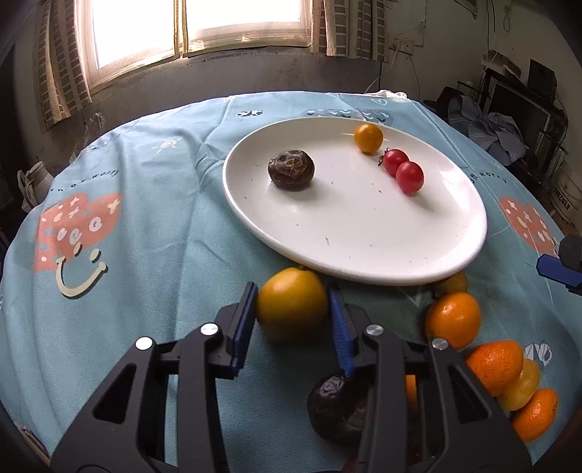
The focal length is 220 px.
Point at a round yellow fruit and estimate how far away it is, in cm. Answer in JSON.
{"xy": [291, 305], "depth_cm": 10.1}
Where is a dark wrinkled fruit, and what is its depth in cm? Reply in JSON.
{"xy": [291, 170], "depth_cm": 19.3}
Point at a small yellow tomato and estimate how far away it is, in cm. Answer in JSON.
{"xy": [368, 137], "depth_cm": 24.3}
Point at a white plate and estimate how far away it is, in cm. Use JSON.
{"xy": [346, 226], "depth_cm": 17.4}
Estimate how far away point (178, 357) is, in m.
0.065
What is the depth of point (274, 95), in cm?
44.8
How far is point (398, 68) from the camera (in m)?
0.824
